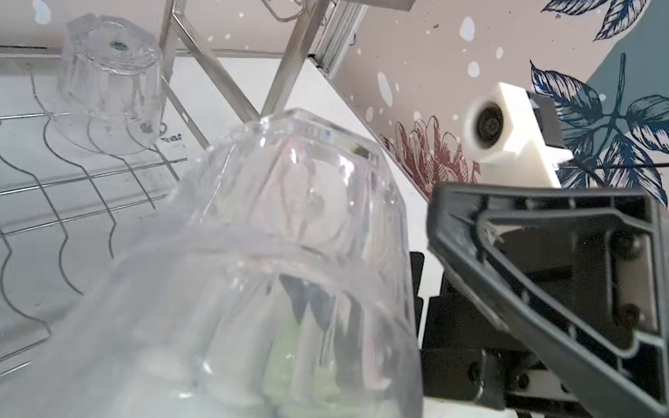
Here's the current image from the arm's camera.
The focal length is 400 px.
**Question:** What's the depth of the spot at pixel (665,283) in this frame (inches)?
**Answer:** 4.1 inches.

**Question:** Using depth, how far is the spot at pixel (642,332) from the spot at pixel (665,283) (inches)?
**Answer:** 0.7 inches.

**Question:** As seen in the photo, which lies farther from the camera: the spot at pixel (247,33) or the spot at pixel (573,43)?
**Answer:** The spot at pixel (247,33).

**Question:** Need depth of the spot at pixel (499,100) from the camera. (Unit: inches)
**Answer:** 7.3 inches.

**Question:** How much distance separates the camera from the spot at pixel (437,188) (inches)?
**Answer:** 3.9 inches.

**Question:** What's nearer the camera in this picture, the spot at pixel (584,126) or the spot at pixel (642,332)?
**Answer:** The spot at pixel (642,332).

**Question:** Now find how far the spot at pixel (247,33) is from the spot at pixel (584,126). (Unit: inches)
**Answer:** 22.6 inches.

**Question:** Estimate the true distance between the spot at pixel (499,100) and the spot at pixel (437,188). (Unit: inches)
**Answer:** 4.3 inches.

